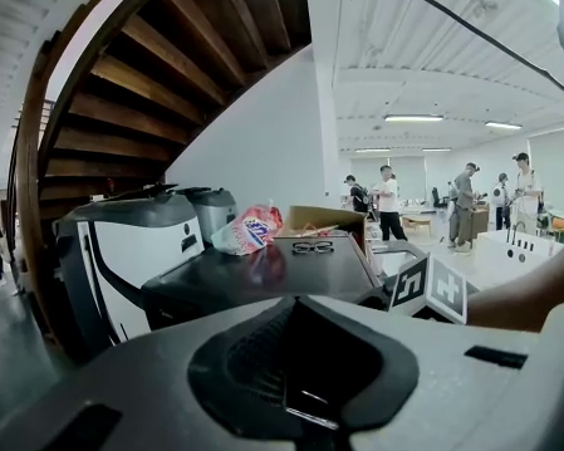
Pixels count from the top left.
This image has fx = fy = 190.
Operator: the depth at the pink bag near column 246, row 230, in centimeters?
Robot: Roughly 68.9 cm from the viewpoint.
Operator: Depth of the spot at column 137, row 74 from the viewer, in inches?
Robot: Maybe 32.6 in.
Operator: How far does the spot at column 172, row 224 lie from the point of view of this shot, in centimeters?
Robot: That's 75.6 cm.
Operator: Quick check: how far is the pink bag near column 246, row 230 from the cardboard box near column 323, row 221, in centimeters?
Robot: Straight line: 78.4 cm.
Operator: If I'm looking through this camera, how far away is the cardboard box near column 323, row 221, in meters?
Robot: Somewhere near 1.345 m.
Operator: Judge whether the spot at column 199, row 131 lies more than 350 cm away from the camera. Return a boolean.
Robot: false
